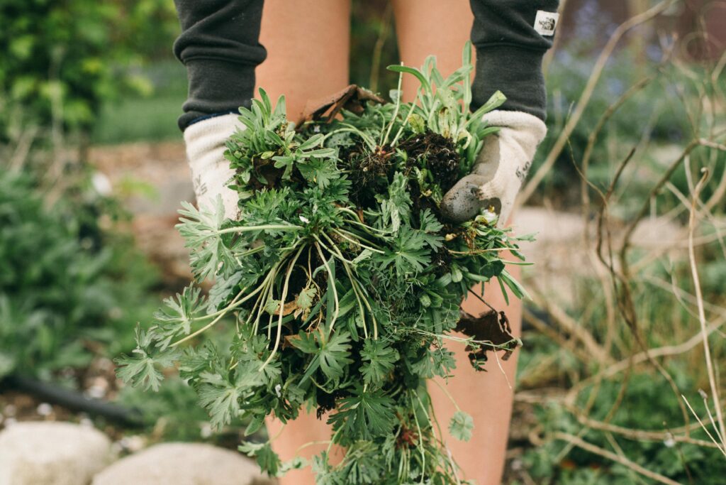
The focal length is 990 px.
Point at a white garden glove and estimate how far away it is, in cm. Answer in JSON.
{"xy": [497, 169], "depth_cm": 100.9}
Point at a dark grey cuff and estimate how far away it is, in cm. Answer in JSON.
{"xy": [216, 89], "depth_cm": 106.5}
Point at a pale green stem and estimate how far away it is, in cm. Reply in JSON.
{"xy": [282, 307], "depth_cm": 92.9}
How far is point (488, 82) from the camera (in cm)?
105.5
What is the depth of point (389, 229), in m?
0.925
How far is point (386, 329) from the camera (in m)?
0.943
